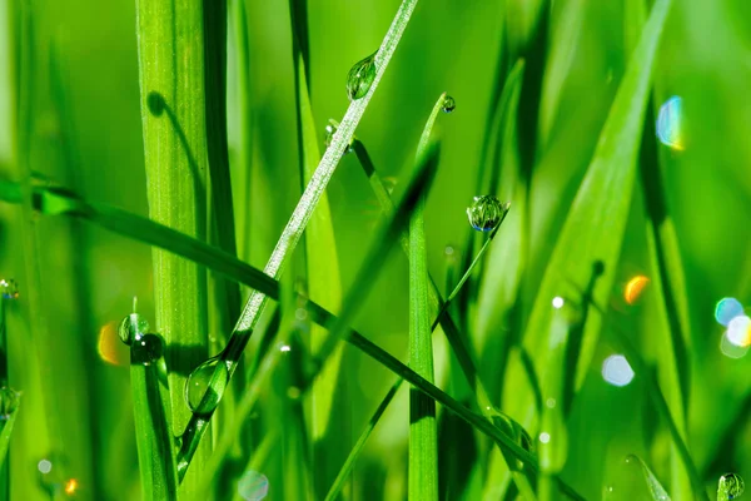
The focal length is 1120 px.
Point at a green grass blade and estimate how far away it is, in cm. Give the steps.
Position in the image: (421, 348)
Edge pixels: (421, 499), (439, 97)
Span in pixels = √((439 − 421)² + (499 − 97)²) = 402 px
Physical span ≈ 2.7 cm
Distance = focal length × physical span / span in pixels = 1120 × 2.7 / 402 = 7.5 cm
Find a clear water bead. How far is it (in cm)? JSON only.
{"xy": [207, 386], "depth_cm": 7.7}
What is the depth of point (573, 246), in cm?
9.5
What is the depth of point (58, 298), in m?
0.111
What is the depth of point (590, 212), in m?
0.094
